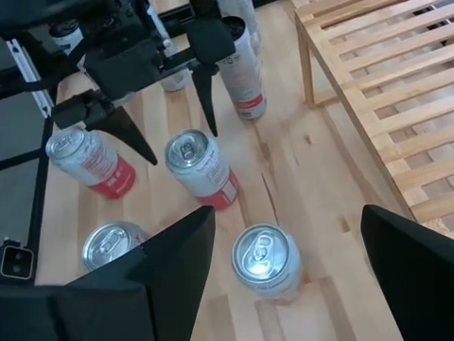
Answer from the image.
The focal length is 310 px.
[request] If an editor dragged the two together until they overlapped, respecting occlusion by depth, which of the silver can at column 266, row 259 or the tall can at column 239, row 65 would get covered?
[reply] the tall can
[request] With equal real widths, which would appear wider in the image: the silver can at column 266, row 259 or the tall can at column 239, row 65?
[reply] the silver can
